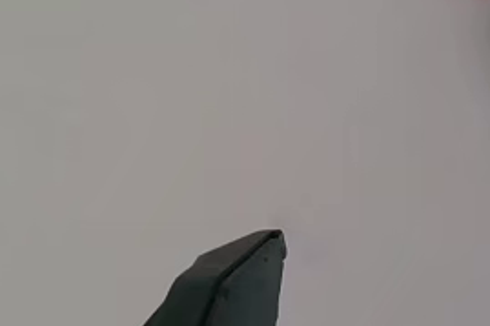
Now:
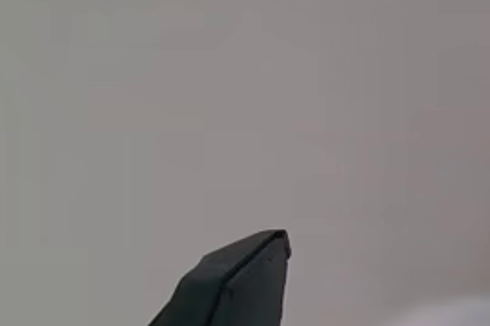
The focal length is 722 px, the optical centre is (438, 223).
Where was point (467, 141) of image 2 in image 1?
out of view
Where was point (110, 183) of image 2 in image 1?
out of view
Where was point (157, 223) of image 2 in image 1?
out of view
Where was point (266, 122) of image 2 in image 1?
out of view
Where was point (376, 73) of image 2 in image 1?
out of view
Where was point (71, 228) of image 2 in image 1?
out of view
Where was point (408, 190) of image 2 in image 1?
out of view
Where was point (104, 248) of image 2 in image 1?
out of view
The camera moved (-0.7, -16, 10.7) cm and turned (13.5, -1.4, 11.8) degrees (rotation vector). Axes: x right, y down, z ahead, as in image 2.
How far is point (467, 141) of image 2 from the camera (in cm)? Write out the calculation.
In image 1: out of view, so can't triangulate
Depth by eye ≈ 40.7 cm
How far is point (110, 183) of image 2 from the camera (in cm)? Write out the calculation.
In image 1: out of view, so can't triangulate
Depth by eye ≈ 41.6 cm
